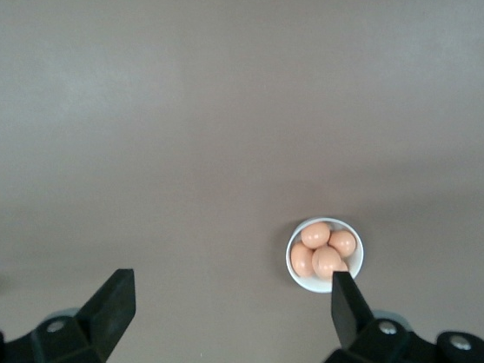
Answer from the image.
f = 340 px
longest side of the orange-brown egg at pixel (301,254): 50 millimetres
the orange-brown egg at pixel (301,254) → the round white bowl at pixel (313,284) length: 51 millimetres
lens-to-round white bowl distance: 517 millimetres
